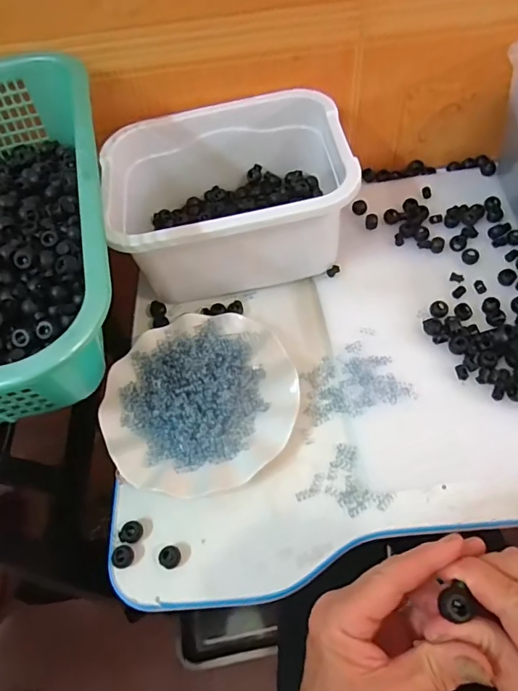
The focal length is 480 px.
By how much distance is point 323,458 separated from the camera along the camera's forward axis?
43.6 cm

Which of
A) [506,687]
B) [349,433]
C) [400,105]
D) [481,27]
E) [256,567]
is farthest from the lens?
[400,105]

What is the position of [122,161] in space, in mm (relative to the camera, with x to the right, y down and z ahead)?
(-147, -199, 523)

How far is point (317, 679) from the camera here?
0.266 meters

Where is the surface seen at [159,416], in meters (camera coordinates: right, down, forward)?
(-0.091, 0.066, 0.447)

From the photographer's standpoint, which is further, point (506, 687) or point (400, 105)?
point (400, 105)

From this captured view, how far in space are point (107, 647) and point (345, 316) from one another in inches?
30.40

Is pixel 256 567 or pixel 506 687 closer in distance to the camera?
pixel 506 687

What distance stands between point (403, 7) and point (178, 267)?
1.121 ft

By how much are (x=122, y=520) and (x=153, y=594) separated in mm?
66

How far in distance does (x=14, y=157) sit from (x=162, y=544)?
1.381ft

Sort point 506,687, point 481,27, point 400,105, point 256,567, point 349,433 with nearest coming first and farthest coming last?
point 506,687
point 256,567
point 349,433
point 481,27
point 400,105

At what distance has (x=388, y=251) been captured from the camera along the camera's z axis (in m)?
0.546

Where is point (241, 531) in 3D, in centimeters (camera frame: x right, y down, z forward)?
(-1.4, 15.7, 40.8)

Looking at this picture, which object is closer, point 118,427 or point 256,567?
point 256,567

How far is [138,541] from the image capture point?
411 millimetres

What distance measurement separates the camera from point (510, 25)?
499 mm

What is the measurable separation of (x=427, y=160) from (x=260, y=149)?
228 millimetres

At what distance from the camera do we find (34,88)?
19.59 inches

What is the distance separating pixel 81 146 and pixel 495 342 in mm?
404

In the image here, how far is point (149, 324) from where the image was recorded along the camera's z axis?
1.772 feet

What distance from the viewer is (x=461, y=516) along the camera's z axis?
403 millimetres

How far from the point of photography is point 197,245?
504 millimetres
